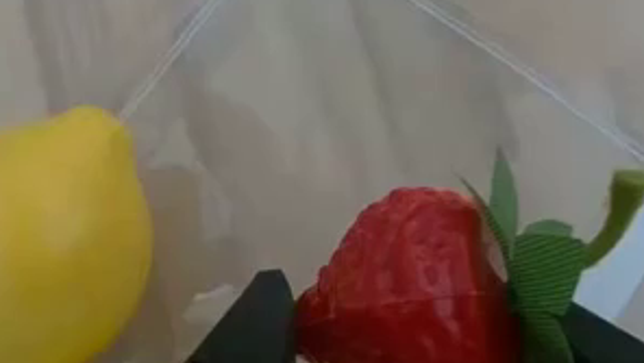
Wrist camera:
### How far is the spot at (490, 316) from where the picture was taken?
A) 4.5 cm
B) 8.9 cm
B) 8.9 cm

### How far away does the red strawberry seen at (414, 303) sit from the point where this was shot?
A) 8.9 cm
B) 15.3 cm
A) 8.9 cm

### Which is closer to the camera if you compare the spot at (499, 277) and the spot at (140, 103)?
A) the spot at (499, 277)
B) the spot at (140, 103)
A) the spot at (499, 277)

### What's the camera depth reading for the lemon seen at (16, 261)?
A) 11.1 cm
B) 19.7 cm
A) 11.1 cm

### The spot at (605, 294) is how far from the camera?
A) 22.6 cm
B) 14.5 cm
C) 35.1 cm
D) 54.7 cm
B) 14.5 cm

